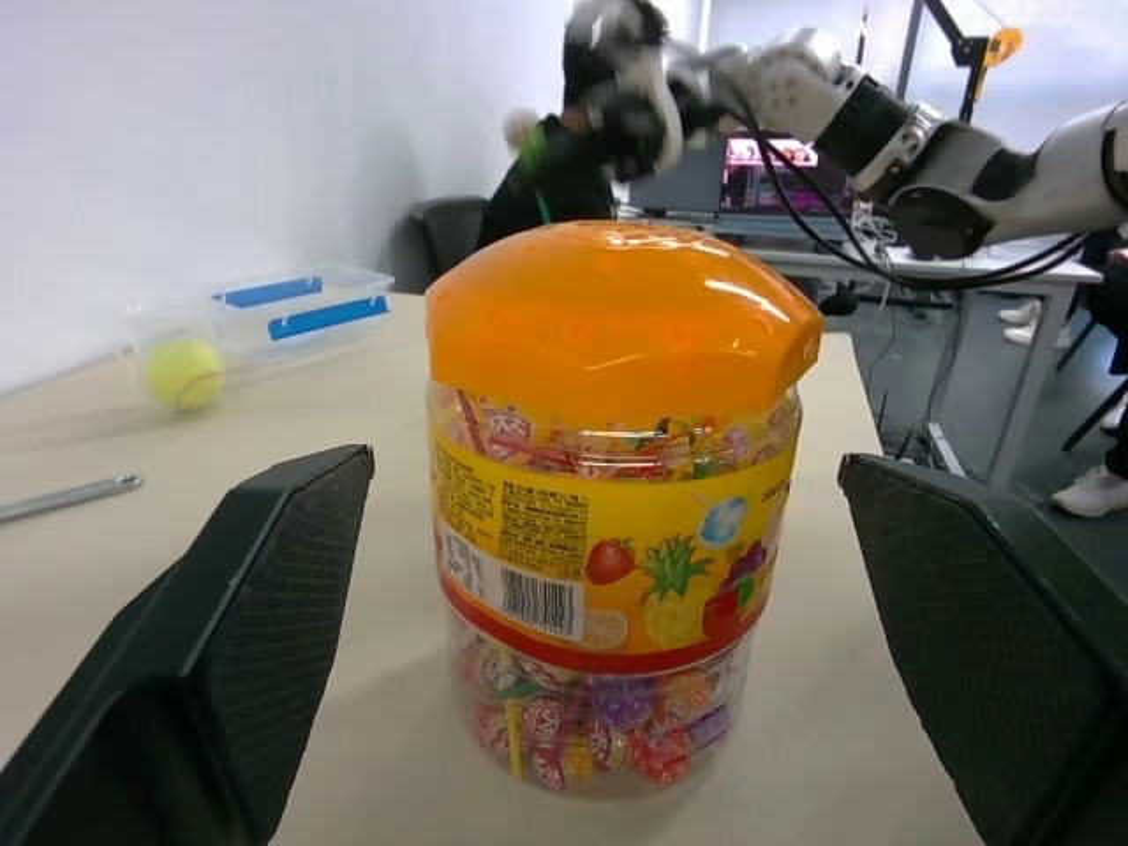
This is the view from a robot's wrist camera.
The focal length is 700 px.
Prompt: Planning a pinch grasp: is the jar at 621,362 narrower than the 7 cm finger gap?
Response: No

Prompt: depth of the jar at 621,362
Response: 0.181 m

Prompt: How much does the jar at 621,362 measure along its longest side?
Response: 0.194 m

